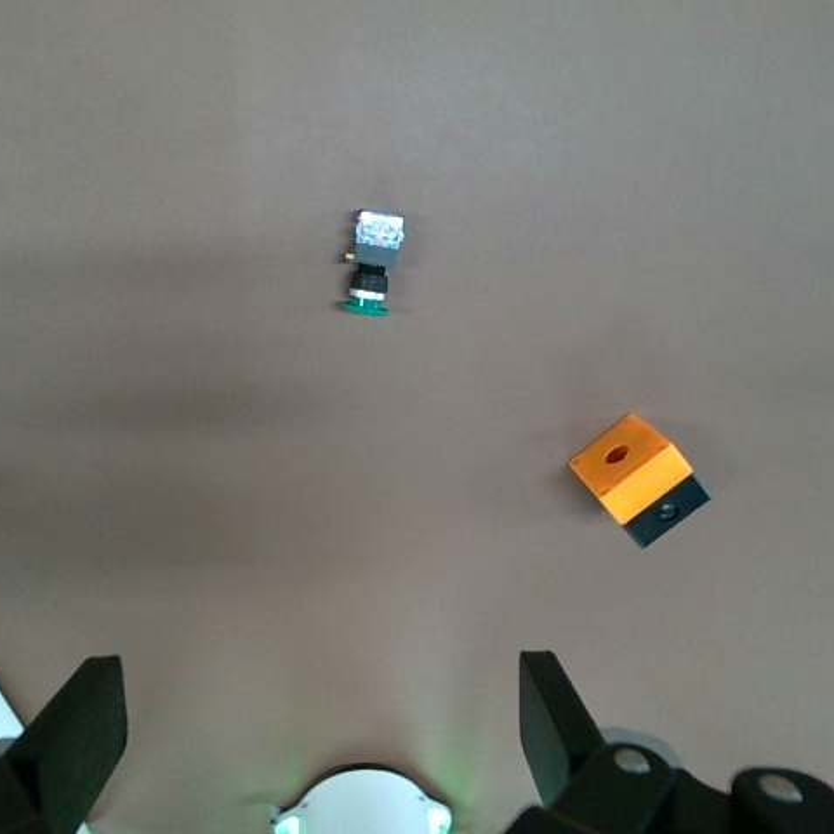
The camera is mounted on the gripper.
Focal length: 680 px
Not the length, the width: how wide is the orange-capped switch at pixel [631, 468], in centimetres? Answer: 7.1 cm.
